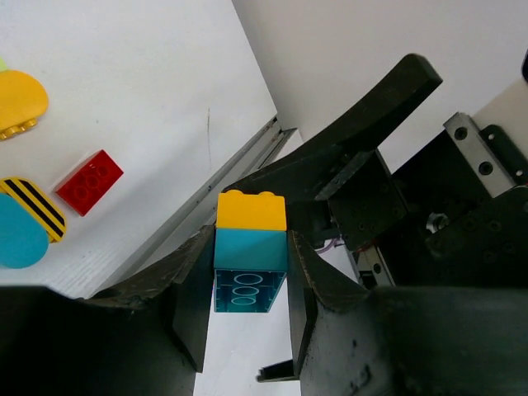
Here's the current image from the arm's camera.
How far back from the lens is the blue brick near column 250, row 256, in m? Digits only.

0.137

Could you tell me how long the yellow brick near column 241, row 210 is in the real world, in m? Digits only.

0.031

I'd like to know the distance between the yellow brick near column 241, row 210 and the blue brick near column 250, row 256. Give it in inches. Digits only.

0.9

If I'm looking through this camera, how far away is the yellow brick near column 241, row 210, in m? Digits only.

0.148

